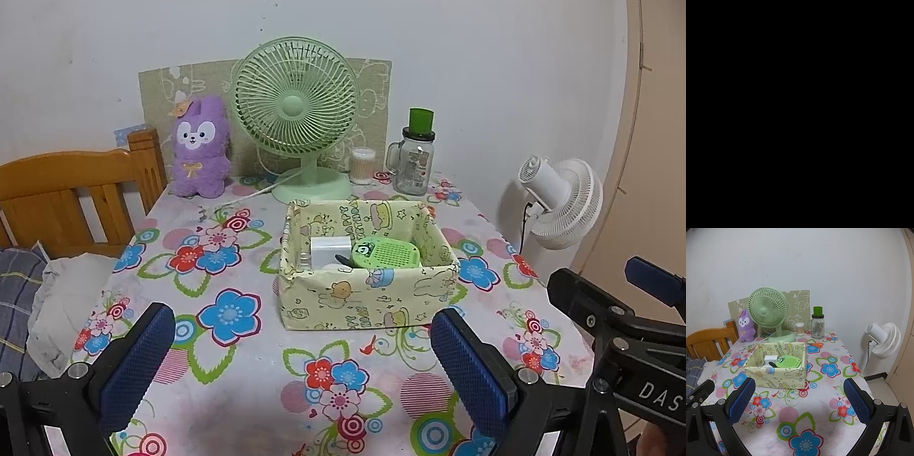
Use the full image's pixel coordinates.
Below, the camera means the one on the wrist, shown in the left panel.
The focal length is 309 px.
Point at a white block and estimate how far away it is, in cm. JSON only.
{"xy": [329, 247], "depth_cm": 42.0}
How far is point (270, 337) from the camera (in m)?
0.353
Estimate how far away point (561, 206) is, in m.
0.643
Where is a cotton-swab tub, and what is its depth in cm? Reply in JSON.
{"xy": [362, 165], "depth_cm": 69.2}
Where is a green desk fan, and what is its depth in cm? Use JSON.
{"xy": [297, 118], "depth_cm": 48.5}
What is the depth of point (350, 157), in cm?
70.3
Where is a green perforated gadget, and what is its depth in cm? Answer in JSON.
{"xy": [385, 253], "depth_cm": 40.0}
